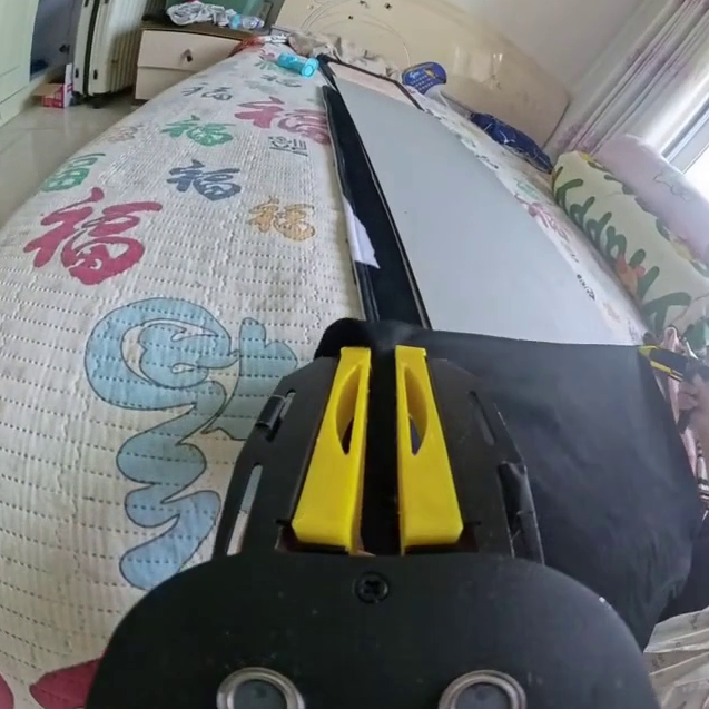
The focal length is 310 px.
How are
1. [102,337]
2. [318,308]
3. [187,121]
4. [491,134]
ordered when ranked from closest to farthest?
[102,337] < [318,308] < [187,121] < [491,134]

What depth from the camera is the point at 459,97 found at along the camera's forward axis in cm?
198.8

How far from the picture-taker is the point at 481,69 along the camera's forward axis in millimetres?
1798

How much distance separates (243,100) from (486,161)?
105.3cm

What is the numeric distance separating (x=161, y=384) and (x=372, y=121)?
2.954 ft

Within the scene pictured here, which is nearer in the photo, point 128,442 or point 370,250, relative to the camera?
point 128,442

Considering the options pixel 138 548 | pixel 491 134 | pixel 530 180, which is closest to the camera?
pixel 138 548

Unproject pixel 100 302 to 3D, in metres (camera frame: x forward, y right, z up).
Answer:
(0.217, -0.220, 0.042)

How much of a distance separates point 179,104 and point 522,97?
299.4 cm

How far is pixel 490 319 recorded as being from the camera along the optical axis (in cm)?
38.8

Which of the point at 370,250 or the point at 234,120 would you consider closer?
the point at 370,250

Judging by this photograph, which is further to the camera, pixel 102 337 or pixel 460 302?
pixel 460 302

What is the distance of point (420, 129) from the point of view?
946mm

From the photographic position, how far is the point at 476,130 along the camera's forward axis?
5.500 feet

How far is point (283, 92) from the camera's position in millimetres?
693

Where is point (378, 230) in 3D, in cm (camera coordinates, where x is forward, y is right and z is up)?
(40.6, 3.2, 16.8)

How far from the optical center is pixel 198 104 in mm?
502

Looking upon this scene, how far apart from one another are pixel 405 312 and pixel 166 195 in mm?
329

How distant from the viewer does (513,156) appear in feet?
5.833

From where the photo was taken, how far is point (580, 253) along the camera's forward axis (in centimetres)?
94.5

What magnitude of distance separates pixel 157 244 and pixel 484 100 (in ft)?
9.874

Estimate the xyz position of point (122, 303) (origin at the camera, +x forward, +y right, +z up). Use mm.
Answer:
(226, -199, 41)

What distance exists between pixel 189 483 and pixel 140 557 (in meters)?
0.058
